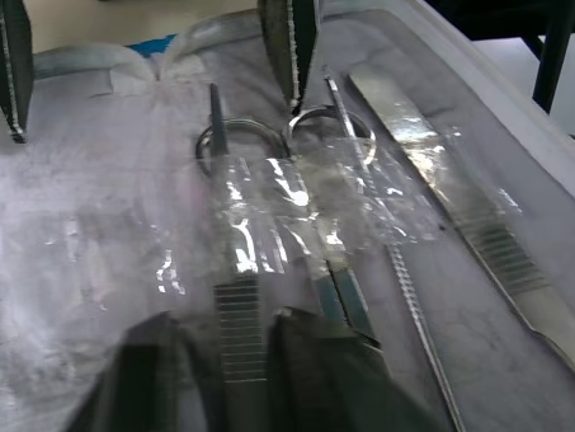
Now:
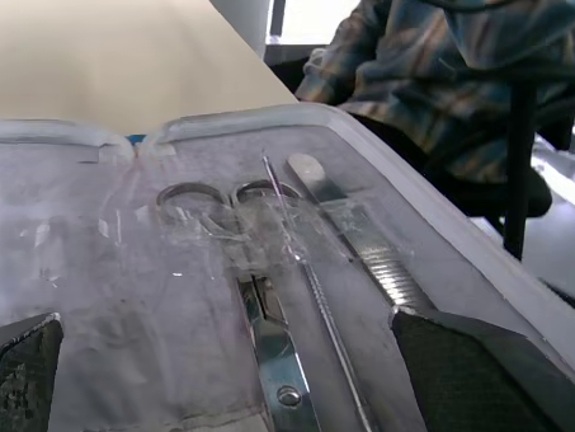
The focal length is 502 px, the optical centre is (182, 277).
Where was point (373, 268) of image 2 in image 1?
[475, 241]
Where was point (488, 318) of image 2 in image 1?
out of view
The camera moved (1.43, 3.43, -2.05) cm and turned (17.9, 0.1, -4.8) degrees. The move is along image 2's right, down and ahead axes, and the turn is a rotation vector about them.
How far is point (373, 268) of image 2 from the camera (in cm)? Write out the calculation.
Match in image 1: (475, 241)
Lens distortion: small
With the camera's turn undone = (475, 241) rotated by (-17.9, -0.1, 4.8) degrees = (479, 426)
Disparity in y = 426 - 268 = 158 px
Pixels from centre = 426 - 277 = 149 px
Depth = (focal length * move down - pixels from centre * move ahead) / disparity = (502 * 3.43 - 149 * (-2.05)) / 158 = (1721.86 - (-305.45)) / 158 = 2027.31 / 158 = 12.8 cm
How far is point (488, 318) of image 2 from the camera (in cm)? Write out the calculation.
Match in image 1: out of view, so can't triangulate
Estimated depth ~ 11.3 cm
